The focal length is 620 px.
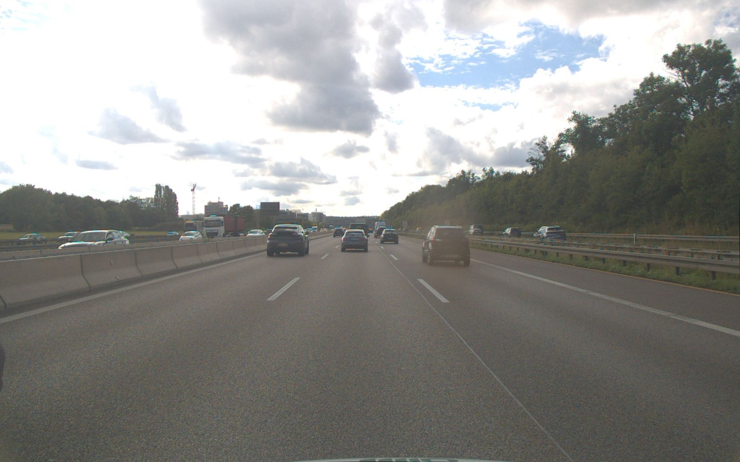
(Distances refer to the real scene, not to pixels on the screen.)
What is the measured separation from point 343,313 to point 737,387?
6.43 meters

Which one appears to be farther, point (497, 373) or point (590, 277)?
point (590, 277)

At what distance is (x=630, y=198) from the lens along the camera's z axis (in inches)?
2425

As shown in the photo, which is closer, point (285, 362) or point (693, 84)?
point (285, 362)

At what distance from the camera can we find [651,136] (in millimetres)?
69138

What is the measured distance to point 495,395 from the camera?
5.72 m

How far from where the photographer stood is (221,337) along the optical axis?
8737 millimetres

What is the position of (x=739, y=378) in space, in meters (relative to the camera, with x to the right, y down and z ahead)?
(3.79, 1.51, 6.49)

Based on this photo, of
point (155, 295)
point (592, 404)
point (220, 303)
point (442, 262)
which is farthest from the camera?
point (442, 262)

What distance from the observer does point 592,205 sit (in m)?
71.8

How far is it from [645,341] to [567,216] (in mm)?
68144

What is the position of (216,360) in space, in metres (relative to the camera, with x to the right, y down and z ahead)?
(-1.82, 1.46, 7.11)

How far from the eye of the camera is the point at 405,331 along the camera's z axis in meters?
9.20

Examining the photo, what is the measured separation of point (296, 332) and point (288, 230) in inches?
884

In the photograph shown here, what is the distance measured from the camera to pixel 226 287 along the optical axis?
16.0 meters

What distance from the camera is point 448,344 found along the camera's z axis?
8.19 metres

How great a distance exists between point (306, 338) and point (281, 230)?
23128 millimetres

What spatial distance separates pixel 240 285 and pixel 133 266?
3.70 metres

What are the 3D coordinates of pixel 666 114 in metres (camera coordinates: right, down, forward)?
(31.02, -11.46, 66.57)

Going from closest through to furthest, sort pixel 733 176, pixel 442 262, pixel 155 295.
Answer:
1. pixel 155 295
2. pixel 442 262
3. pixel 733 176

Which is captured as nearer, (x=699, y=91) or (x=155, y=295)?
(x=155, y=295)

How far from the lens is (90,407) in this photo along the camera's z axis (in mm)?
5308

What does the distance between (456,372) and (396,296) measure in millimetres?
7410
